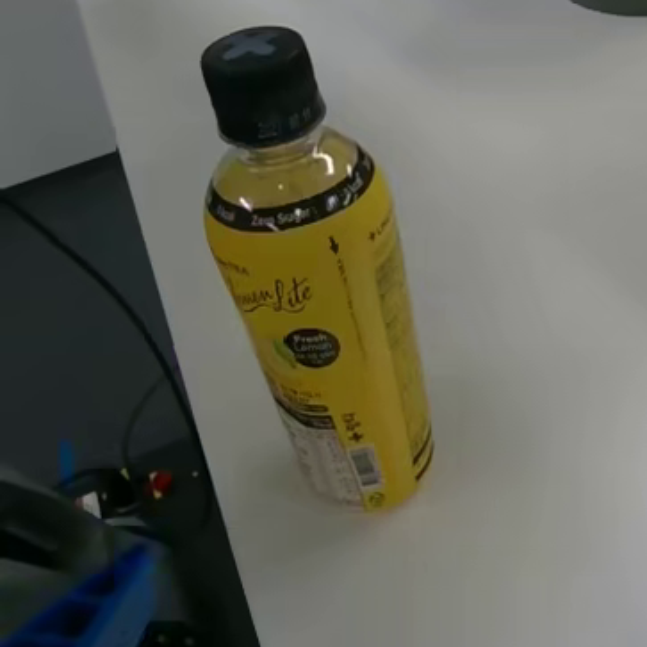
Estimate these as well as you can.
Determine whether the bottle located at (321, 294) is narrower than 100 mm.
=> yes
